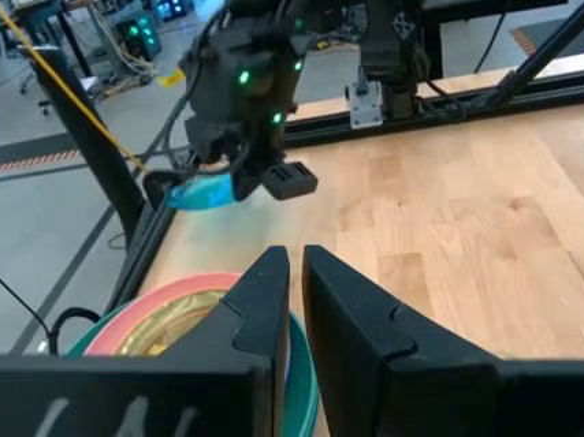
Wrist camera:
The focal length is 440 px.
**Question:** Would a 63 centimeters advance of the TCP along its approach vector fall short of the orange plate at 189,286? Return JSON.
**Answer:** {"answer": false}

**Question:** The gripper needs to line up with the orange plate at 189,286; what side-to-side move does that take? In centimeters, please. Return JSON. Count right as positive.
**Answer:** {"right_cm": -8.2}

